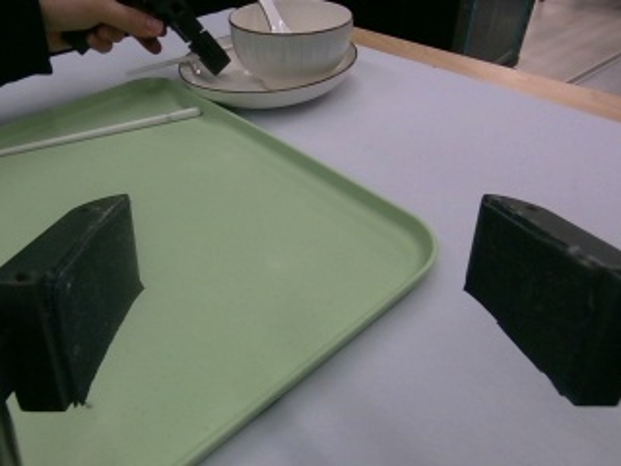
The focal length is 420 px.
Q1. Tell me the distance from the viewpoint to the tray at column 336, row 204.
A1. Roughly 28.7 cm

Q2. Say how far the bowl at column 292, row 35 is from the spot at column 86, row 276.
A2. Roughly 33.8 cm

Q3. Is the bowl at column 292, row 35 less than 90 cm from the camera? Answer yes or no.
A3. Yes

